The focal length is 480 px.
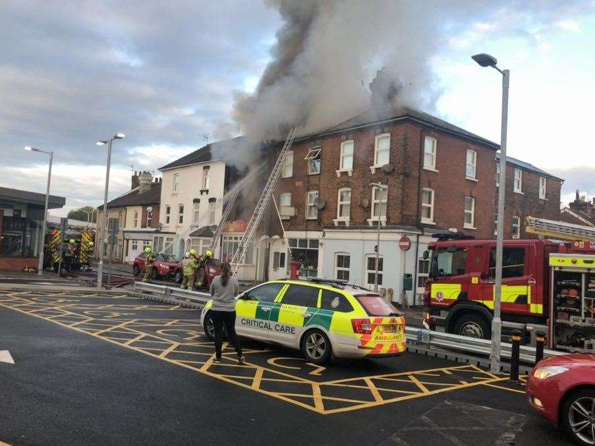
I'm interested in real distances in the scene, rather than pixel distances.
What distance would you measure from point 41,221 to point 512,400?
26019 mm

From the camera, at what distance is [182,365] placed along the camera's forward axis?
7.60m

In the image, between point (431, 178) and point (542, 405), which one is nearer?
point (542, 405)

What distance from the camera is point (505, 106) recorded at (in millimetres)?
9286

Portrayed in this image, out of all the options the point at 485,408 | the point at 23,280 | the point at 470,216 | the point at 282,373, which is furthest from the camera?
the point at 470,216

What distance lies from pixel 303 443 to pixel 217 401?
5.15 ft

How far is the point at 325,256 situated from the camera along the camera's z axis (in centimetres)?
2444

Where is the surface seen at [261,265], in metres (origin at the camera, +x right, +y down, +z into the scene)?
(-2.14, 2.53, 28.20)

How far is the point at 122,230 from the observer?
43.4 m

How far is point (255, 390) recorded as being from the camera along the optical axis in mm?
6462

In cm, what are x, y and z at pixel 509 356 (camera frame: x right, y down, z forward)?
(423, 267, 956)

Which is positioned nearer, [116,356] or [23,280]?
[116,356]

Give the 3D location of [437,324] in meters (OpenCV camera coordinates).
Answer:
(3.29, 2.39, 11.27)

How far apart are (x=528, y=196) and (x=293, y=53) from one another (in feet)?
54.2

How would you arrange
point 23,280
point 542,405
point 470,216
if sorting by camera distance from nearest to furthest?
1. point 542,405
2. point 23,280
3. point 470,216

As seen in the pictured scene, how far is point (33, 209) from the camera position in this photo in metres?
26.1

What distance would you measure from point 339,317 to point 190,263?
11358mm

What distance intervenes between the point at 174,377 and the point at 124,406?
1431 mm

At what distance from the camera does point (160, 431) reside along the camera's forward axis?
15.7 ft

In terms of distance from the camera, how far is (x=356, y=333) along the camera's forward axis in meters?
7.85

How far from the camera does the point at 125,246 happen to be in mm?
42905

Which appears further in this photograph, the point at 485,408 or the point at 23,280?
the point at 23,280

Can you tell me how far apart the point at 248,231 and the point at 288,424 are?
21.2m
